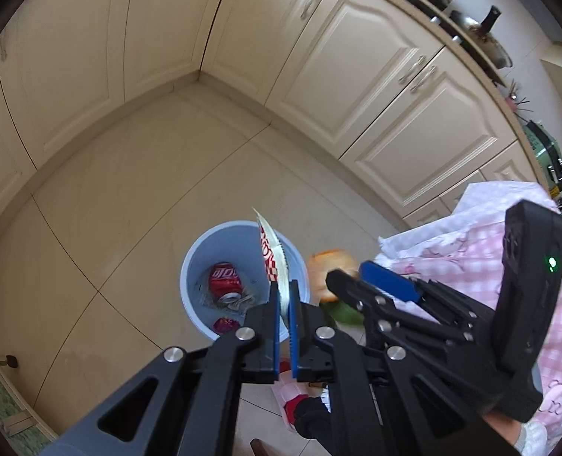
Point (410, 223) — depth? -> 96.3 centimetres
ok so point (231, 260) and the round pale-blue plastic bin seen at (190, 264), which one is further away from the camera in this shot -> point (231, 260)
Which is closer: the flat red-and-white snack wrapper seen at (274, 256), point (394, 190)? -> the flat red-and-white snack wrapper seen at (274, 256)
